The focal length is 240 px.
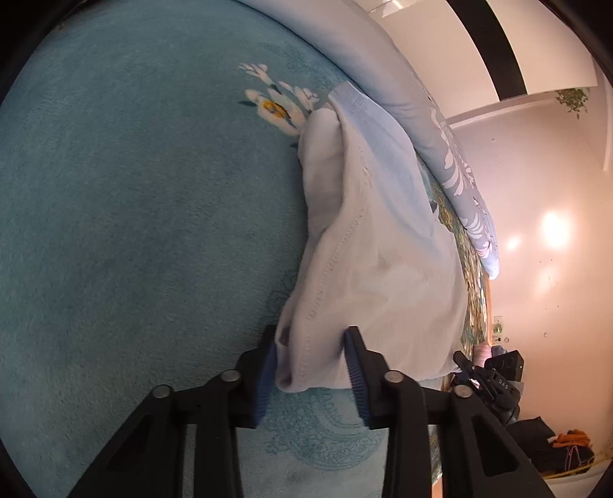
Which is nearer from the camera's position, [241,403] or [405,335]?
[241,403]

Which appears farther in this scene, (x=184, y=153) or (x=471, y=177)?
(x=471, y=177)

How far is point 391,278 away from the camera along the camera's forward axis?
0.595ft

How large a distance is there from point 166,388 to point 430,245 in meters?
0.281

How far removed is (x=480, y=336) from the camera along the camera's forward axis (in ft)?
2.033

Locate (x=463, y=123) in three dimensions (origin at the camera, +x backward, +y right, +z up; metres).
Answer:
(-2.343, 2.191, 2.091)

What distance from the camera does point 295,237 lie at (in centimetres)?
14.7

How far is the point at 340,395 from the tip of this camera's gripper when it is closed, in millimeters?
59

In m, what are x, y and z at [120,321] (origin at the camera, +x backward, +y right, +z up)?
(-0.071, -0.077, -0.021)

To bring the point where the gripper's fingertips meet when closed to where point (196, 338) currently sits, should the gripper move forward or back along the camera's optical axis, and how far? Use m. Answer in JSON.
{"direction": "back", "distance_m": 0.036}

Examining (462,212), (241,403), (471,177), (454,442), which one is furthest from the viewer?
(471,177)

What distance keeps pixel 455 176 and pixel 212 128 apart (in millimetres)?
506

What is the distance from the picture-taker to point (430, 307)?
9.23 inches

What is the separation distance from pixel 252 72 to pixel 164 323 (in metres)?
0.199

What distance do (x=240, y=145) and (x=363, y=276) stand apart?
0.118 meters

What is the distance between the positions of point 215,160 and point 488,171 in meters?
3.049

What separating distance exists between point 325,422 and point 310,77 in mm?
319

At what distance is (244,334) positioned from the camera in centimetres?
11.2

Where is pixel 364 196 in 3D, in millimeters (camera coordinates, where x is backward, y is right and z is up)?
(-137, 34, 45)

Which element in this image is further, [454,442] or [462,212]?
[462,212]

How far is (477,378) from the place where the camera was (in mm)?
257

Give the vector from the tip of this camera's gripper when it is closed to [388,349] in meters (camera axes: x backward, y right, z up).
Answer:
(-0.046, 0.064, -0.030)

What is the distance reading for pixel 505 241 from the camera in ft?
5.614

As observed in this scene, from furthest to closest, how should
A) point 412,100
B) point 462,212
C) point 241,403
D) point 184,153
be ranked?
1. point 462,212
2. point 412,100
3. point 184,153
4. point 241,403

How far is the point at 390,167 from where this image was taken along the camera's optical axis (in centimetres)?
19.3

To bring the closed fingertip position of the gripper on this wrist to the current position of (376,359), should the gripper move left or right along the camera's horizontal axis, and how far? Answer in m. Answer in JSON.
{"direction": "right", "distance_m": 0.028}

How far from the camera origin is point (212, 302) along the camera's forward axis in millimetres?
103
